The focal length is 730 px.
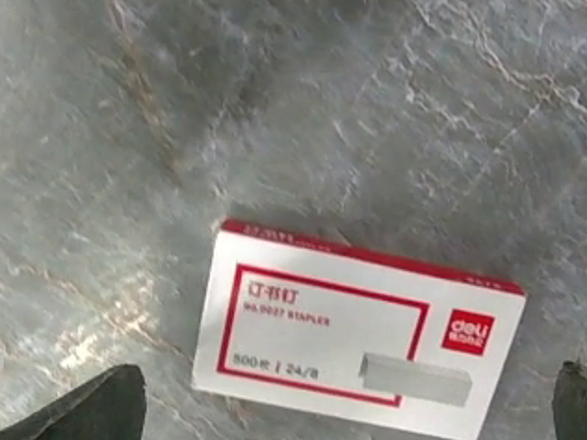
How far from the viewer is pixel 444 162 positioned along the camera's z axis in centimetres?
15.9

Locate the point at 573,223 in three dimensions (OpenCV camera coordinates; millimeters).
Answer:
(64, 1, 161)

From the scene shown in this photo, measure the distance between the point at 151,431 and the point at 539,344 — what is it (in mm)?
99

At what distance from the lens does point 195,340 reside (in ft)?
0.57

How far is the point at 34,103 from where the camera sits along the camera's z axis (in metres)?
0.16

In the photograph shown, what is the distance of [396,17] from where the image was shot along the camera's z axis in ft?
0.50

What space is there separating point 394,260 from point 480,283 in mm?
20

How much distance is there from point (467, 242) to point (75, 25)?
95 mm

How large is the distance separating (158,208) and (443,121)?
0.214 ft

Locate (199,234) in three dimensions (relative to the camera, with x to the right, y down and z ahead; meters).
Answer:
(-0.021, 0.004, 0.167)

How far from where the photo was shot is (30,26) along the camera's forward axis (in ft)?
0.51

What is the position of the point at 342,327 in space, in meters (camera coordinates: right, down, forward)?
(0.011, 0.025, 0.164)

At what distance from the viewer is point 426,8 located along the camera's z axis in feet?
0.49

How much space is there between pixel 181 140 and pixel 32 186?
0.04 m

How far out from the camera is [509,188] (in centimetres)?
16.0

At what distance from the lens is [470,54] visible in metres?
0.15

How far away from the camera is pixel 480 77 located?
154mm
